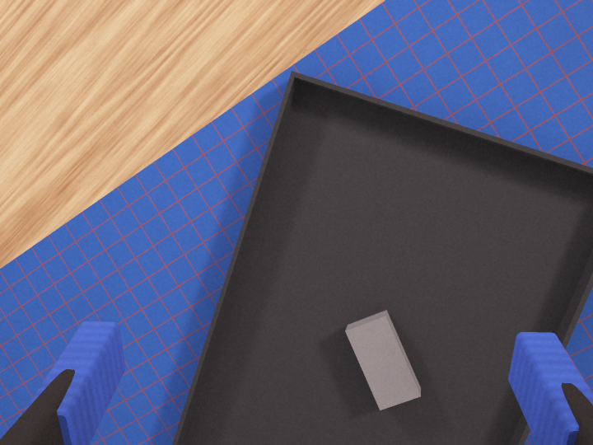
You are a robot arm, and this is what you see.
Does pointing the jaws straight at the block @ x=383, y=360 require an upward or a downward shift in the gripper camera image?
down
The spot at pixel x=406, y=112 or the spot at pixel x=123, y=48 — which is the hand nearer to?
spot at pixel x=406, y=112
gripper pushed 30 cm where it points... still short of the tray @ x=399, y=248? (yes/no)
No.
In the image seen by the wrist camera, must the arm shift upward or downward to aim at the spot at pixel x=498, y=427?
down
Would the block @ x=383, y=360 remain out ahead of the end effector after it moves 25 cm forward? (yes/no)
No.
